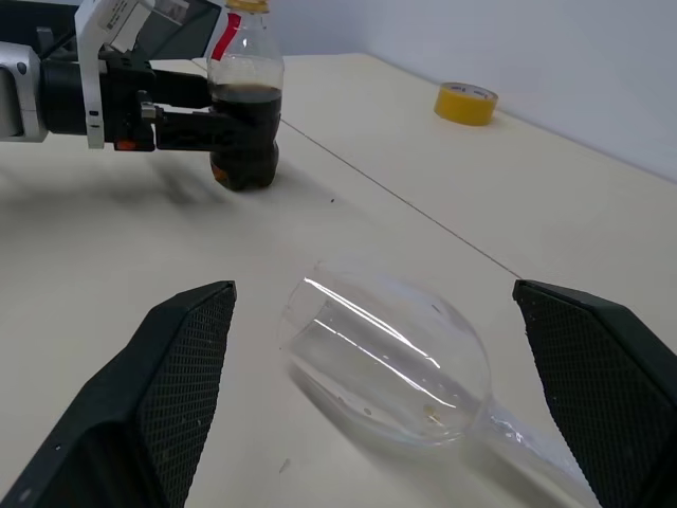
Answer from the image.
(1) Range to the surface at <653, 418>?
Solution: The surface at <653, 418> sits 6.1 cm from the camera.
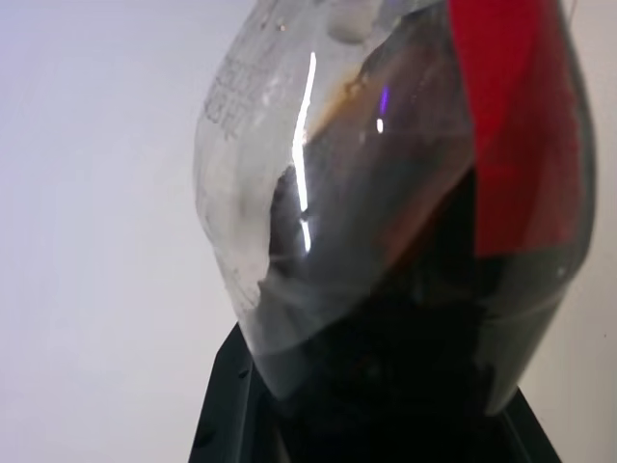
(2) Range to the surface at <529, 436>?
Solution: The surface at <529, 436> sits 6.7 cm from the camera.
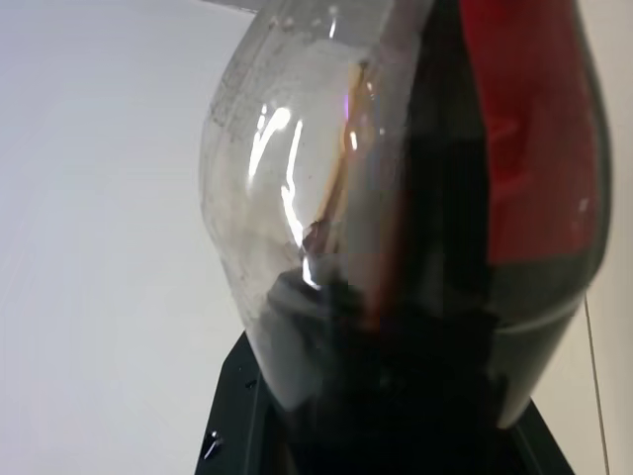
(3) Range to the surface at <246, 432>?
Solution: The surface at <246, 432> sits 6.4 cm from the camera.
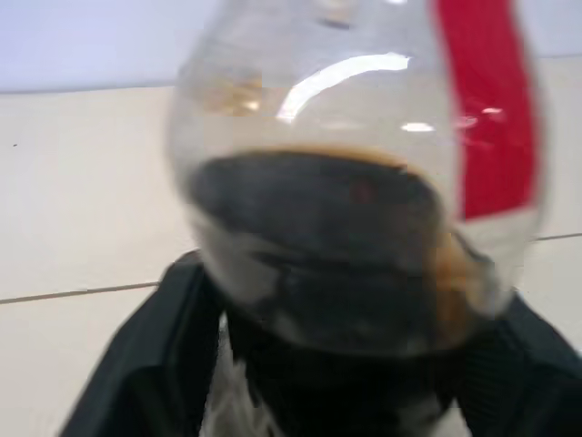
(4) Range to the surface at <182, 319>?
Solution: The surface at <182, 319> sits 6.4 cm from the camera.
